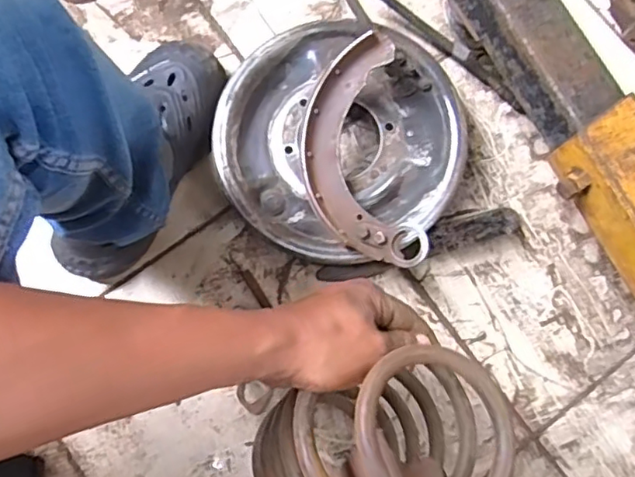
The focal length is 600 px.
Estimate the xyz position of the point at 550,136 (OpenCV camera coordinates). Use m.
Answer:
(0.226, -0.099, 0.579)

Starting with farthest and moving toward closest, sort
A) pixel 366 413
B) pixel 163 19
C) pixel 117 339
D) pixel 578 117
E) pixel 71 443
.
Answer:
1. pixel 163 19
2. pixel 71 443
3. pixel 578 117
4. pixel 366 413
5. pixel 117 339

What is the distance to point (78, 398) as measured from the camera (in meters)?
0.28

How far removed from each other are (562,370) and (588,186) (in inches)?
8.58

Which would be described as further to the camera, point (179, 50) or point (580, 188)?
point (179, 50)

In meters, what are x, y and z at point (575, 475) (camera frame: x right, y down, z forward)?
(0.275, 0.253, 0.637)

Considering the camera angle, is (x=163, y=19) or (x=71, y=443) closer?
(x=71, y=443)

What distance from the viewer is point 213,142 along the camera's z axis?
0.66m

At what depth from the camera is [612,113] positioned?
0.54m

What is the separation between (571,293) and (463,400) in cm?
31.6

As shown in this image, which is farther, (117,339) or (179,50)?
(179,50)

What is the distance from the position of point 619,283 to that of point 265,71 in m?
0.47

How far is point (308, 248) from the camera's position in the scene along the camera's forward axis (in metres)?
0.64

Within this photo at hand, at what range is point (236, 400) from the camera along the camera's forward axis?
638mm

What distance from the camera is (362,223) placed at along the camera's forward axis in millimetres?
605

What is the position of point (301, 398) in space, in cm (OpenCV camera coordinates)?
(-1.0, 10.1, 37.6)

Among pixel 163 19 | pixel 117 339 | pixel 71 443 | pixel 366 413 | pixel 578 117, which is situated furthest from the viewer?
pixel 163 19

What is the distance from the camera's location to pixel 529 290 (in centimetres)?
67.3

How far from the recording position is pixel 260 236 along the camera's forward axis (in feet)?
2.21

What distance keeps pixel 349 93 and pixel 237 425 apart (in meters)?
0.37

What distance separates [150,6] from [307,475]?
600 millimetres

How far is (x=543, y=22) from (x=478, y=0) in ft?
0.23

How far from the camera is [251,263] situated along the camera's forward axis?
67.0 cm
